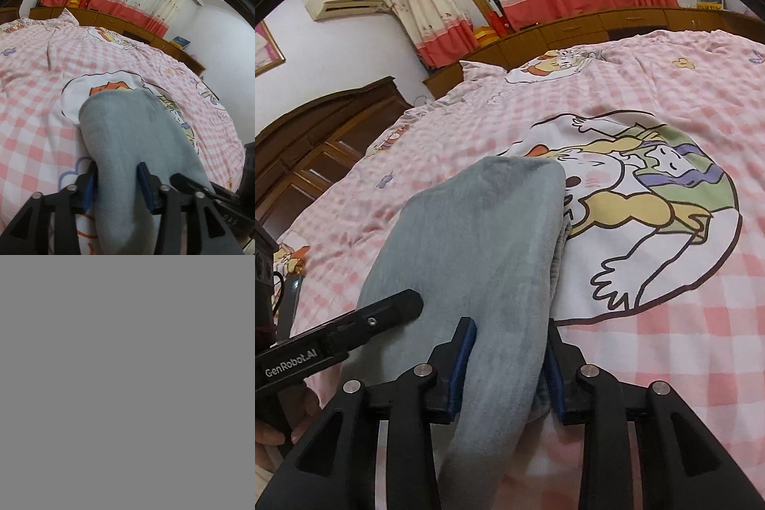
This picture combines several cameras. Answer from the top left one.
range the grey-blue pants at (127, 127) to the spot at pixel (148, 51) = 71 cm
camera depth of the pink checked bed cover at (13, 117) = 11 cm
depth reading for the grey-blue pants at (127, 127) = 13 cm
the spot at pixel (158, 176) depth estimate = 13 cm
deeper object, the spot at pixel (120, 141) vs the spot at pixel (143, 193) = The spot at pixel (120, 141)
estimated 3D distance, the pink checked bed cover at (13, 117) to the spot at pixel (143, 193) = 19 cm
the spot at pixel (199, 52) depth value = 180 cm
